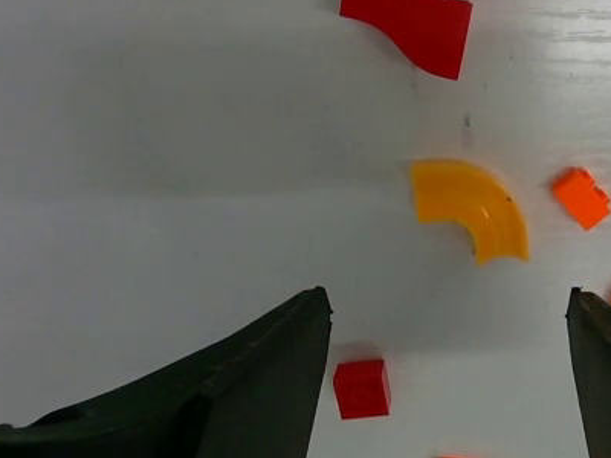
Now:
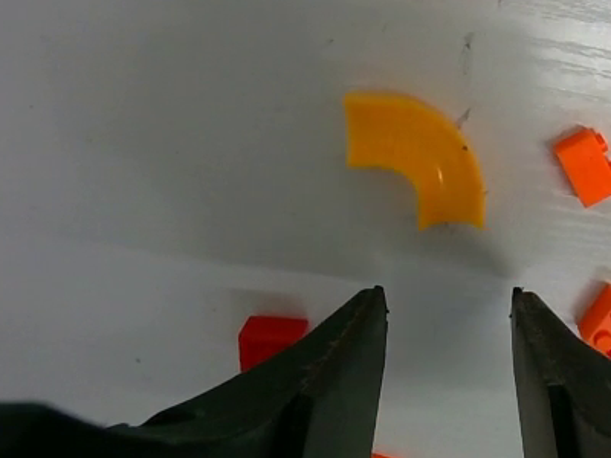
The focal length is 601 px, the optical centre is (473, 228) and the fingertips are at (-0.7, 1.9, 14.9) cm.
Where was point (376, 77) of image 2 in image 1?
[409, 157]
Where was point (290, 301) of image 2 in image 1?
[370, 346]
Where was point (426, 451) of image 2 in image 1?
[505, 451]
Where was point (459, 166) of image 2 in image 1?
[504, 211]
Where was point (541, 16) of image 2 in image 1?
[520, 90]
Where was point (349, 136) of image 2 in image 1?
[416, 201]
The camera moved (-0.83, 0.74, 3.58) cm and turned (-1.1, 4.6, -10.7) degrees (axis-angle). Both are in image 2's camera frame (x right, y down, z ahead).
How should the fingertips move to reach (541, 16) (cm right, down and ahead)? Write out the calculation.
Match in image 1: (520, 90)
Lens distortion: small
Without the rotation = (520, 90) rotated by (1.1, -4.6, 10.7) degrees = (498, 85)
Parallax in y = 85 - 16 = 69 px
Pixels from centre = 85 - 228 = -143 px
Depth = (focal length * move down - pixels from centre * move ahead) / parallax = (601 * 0.74 - (-143) * 3.58) / 69 = (444.74 - (-511.94)) / 69 = 956.68 / 69 = 13.9 cm
Right of the camera = (x - centre x) * depth / focal length = (541 - 473) * 13.9 / 601 = 1.6 cm
Down from the camera = (y - centre y) * depth / focal length = (16 - 228) * 13.9 / 601 = -4.9 cm
From the fingertips = (right, down, depth) - fingertips = (1.6, -4.9, 13.9) - (-0.7, 1.9, 14.9) = (2.3, -6.8, -1.0) cm
Between the fingers? no
